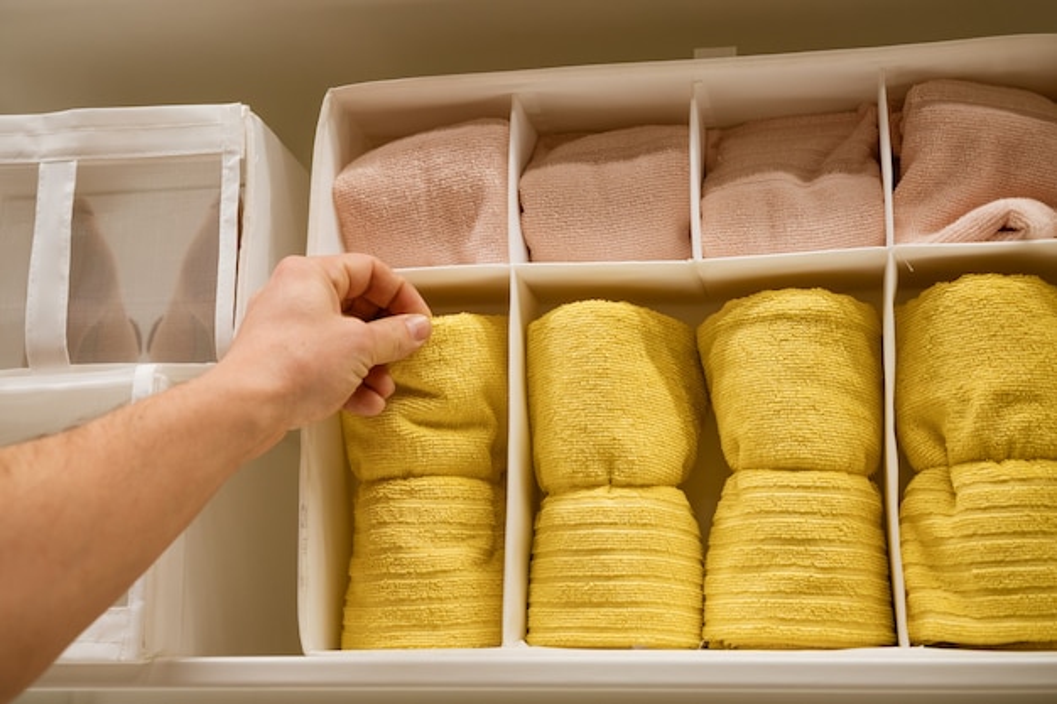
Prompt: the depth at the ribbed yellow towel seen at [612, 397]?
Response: 104.7 centimetres

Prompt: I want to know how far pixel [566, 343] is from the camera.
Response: 106.3 centimetres

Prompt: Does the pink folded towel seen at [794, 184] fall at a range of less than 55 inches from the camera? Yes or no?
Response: yes

